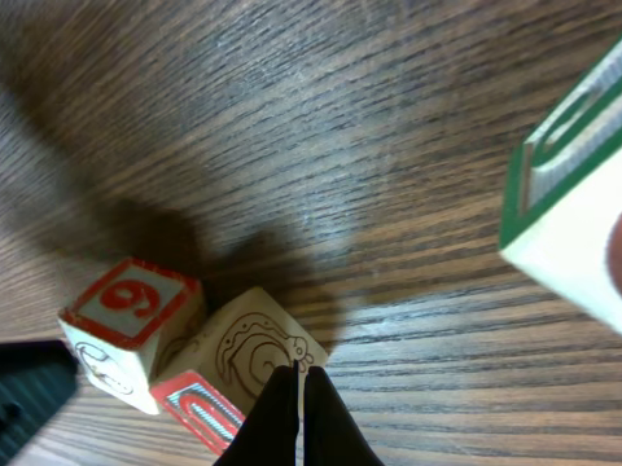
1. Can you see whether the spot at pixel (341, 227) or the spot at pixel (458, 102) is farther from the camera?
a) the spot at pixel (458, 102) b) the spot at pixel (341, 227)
b)
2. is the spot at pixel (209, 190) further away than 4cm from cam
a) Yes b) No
a)
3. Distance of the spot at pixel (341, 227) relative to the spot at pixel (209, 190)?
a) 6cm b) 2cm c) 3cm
c)
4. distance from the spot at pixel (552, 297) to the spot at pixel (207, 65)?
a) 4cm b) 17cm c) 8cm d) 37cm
c)
